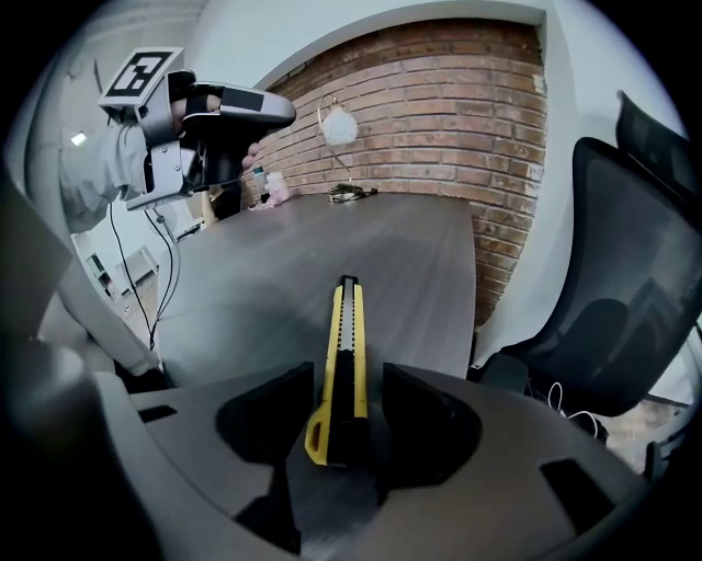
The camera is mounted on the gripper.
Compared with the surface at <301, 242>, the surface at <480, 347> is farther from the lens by 13.2 inches.
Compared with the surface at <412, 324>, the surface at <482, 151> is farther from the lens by 9.2 inches.
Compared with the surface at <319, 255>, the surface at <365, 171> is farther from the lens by 14.9 inches.
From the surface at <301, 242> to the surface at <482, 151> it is 25.1 inches.
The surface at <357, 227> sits 13.4 inches from the camera.
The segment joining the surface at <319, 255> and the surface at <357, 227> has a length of 5.1 inches.
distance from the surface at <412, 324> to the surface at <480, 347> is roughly 32.7 inches
